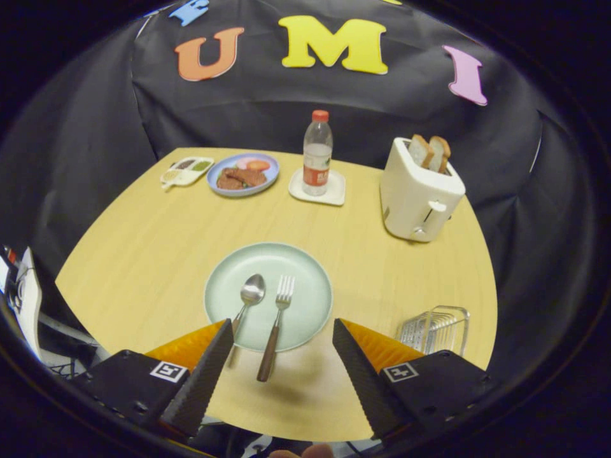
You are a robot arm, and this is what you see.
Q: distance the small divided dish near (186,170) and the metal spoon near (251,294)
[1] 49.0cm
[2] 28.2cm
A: [1]
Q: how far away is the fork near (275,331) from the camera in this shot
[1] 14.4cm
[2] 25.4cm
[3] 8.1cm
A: [2]
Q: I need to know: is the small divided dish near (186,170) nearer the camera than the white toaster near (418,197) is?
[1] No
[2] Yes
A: [1]
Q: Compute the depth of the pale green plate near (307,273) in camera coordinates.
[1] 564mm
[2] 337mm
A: [2]
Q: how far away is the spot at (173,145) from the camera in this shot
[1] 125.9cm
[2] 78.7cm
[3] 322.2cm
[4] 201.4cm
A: [2]
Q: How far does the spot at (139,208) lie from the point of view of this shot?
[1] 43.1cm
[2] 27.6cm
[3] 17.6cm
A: [1]
